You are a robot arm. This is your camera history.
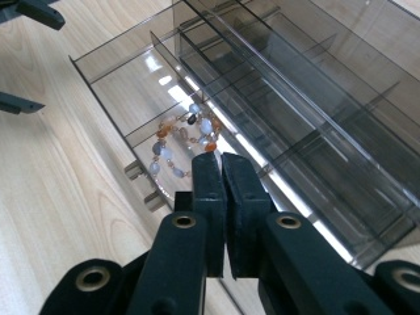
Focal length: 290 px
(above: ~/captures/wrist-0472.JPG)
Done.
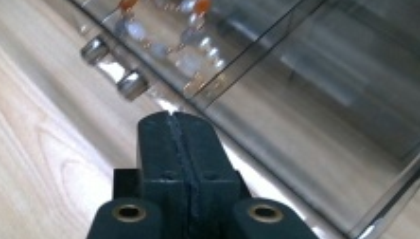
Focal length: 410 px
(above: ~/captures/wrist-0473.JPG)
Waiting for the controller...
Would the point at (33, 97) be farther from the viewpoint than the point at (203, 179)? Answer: yes
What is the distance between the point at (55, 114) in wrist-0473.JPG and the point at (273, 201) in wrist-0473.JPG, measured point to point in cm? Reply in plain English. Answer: Straight line: 19.9 cm.
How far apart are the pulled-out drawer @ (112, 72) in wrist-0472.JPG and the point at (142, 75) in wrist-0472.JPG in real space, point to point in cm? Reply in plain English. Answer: It comes to 3.5 cm.
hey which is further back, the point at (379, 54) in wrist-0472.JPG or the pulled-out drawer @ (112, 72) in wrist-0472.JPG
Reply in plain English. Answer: The more distant is the pulled-out drawer @ (112, 72) in wrist-0472.JPG.
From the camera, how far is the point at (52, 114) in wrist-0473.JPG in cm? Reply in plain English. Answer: It's 24.4 cm away.
